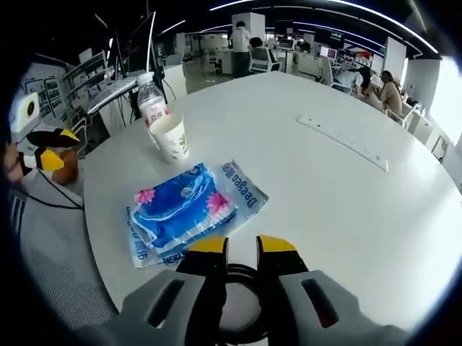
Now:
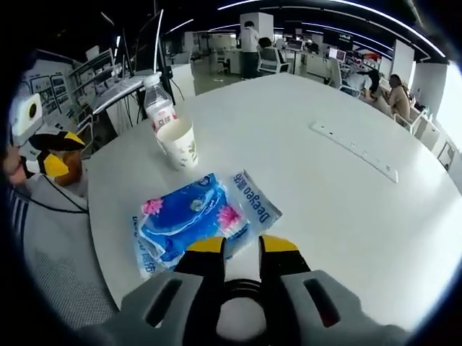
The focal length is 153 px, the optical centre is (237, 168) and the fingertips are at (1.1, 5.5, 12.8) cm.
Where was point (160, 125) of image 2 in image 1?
[153, 119]
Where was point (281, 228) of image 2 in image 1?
[269, 213]
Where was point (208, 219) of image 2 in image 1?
[198, 205]
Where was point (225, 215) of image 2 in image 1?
[214, 201]
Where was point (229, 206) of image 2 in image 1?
[217, 193]
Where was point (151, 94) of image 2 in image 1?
[144, 91]
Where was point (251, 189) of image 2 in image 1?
[239, 176]
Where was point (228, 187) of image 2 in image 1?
[216, 175]
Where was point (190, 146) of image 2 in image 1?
[180, 139]
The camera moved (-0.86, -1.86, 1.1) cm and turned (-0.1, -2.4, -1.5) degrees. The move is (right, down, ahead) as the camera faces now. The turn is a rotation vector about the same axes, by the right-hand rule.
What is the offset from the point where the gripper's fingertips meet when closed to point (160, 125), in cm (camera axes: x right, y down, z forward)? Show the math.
Match in image 1: (153, 119)
Lens distortion: too large to triangulate
Estimated depth ≈ 25.3 cm
Right of the camera ≈ -14.5 cm
Down from the camera ≈ -8.1 cm
From the fingertips = (right, down, depth) − fingertips = (-14.5, -8.1, 25.3) − (1.1, 5.5, 12.8) = (-15.6, -13.6, 12.5) cm
Would closing now pinch that exact spot? no
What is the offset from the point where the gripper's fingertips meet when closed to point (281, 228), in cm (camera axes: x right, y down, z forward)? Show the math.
Match in image 1: (269, 213)
Lens distortion: too large to triangulate
Estimated depth ≈ 19.7 cm
Right of the camera ≈ 6.1 cm
Down from the camera ≈ 8.5 cm
From the fingertips = (right, down, depth) − fingertips = (6.1, 8.5, 19.7) − (1.1, 5.5, 12.8) = (5.0, 3.0, 6.9) cm
Would closing now pinch that exact spot? no
